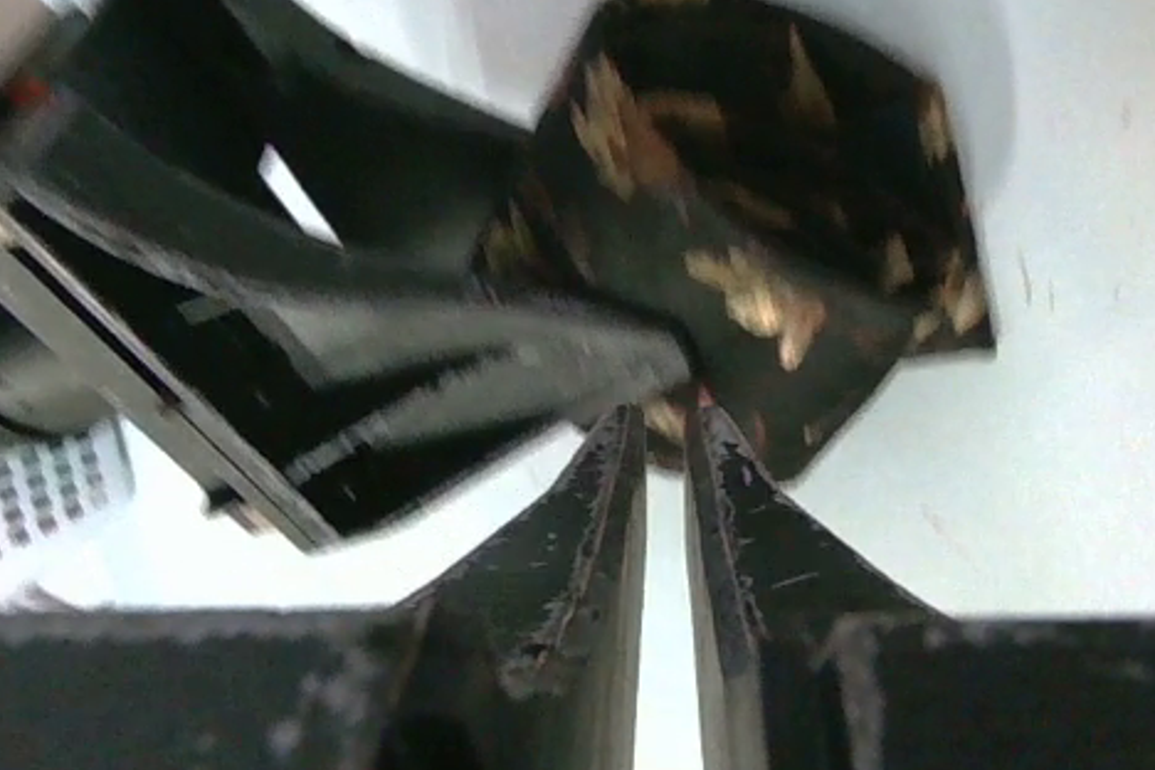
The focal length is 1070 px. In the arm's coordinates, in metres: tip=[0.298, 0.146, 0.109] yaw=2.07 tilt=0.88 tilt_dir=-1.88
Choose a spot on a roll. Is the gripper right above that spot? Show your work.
Roll: at (768, 233)
Where the gripper would land: (893, 311)
Error right in the picture ≈ -0.016 m
Error up in the picture ≈ 0.015 m
Picture right, in the arm's axes = (cos(yaw), sin(yaw)) = (cos(2.07), sin(2.07)) = (-0.479, 0.878)
Picture up, in the arm's axes = (-sin(yaw), cos(yaw)) = (-0.878, -0.479)
Move = error right × picture right + error up × picture up = -0.016 × (-0.479, 0.878) + 0.015 × (-0.878, -0.479) = (-0.006, -0.021) m
Goal = tip + move = (0.298, 0.146) + (-0.006, -0.021) = (0.292, 0.125) m
Length of the move = √((-0.006)² + (-0.021)²) = 0.022 m
Lined up (within 0.02 m)? 0.022 ≥ 0.02, so no
